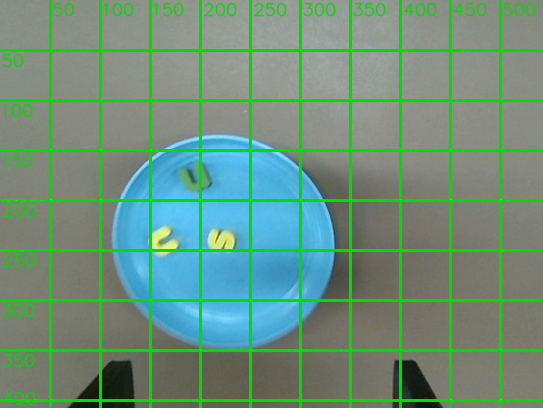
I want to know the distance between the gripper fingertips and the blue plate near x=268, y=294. Roughly 254 mm.
